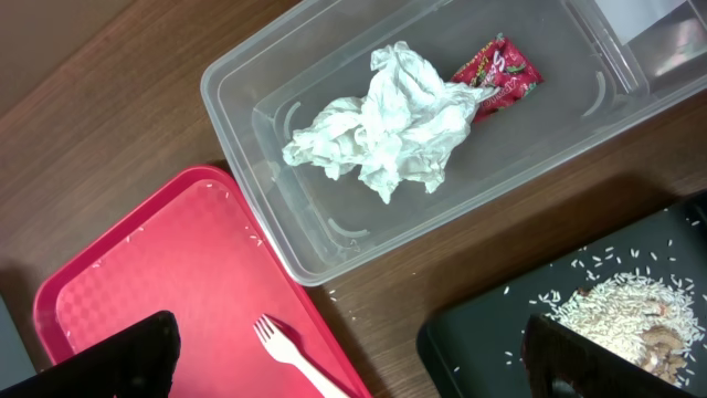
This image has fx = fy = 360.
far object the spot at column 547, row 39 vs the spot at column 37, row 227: The spot at column 37, row 227
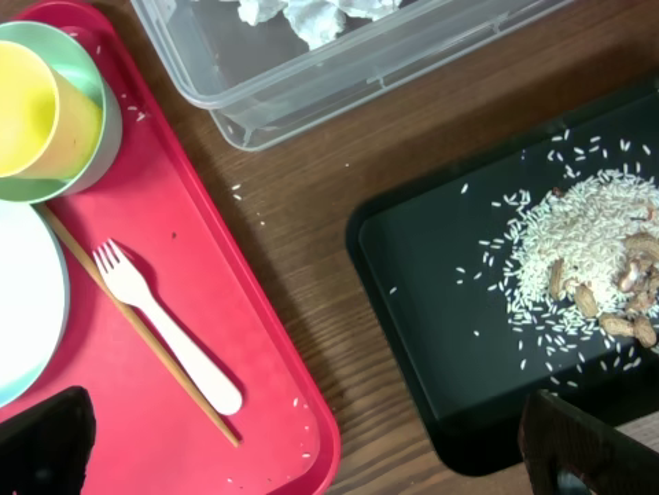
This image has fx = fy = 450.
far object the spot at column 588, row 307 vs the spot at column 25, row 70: The spot at column 588, row 307
